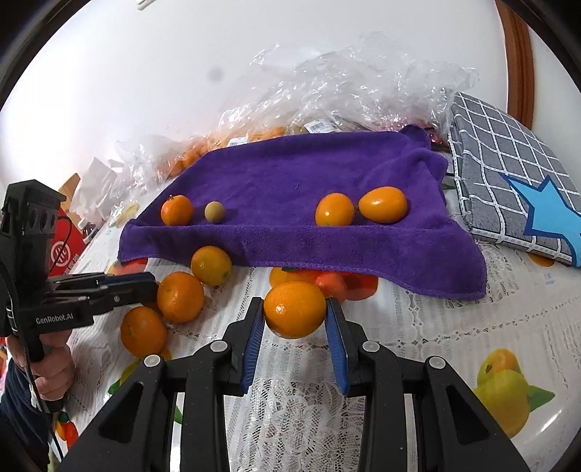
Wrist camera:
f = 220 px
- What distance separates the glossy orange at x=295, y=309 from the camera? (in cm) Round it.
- 10 centimeters
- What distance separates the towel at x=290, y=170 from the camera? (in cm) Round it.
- 30 centimeters
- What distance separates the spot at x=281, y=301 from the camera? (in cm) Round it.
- 11 centimeters
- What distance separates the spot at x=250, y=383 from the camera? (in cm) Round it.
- 7 centimeters
